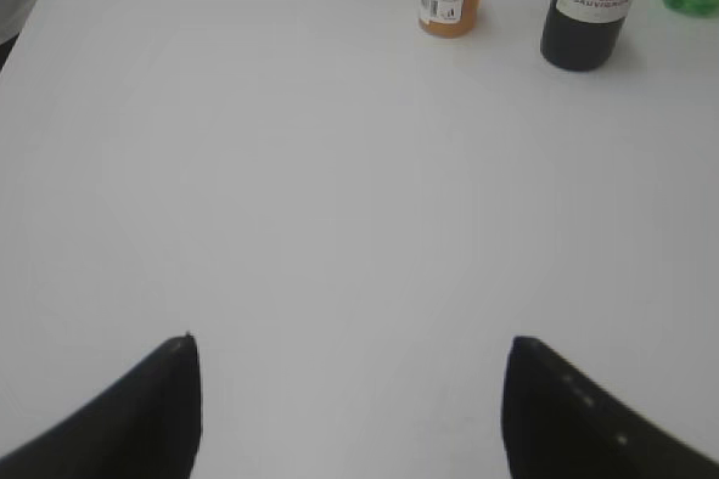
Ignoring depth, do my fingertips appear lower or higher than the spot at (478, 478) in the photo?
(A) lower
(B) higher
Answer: B
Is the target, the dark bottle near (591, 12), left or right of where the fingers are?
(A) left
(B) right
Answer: B
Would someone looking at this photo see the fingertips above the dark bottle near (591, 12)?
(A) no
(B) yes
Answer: A
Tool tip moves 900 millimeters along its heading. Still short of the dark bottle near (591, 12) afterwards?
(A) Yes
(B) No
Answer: B
